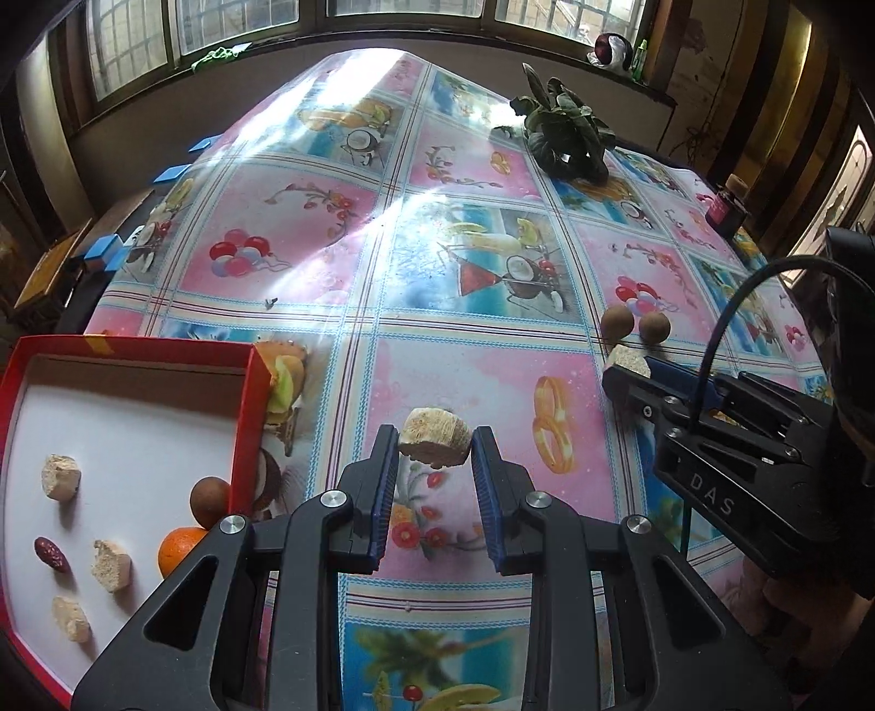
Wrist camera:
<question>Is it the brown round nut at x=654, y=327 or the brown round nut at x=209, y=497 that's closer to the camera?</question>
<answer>brown round nut at x=209, y=497</answer>
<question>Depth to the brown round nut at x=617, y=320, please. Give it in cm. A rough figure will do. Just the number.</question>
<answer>19</answer>
